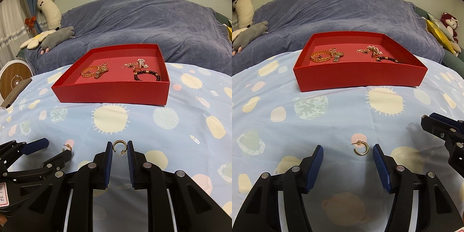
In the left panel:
depth of the patterned sheet at pixel 190,125 (centimeters):
15.3
depth to the spot at pixel 135,93 (centimeters):
17.9
the spot at pixel 184,102 farther than the spot at pixel 163,148 by (centimeters):
4.2
